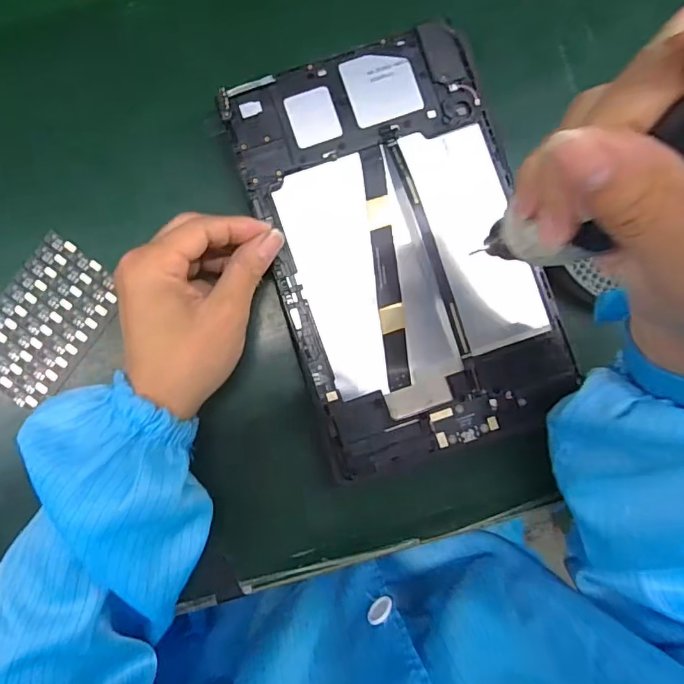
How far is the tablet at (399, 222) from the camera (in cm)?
30.0
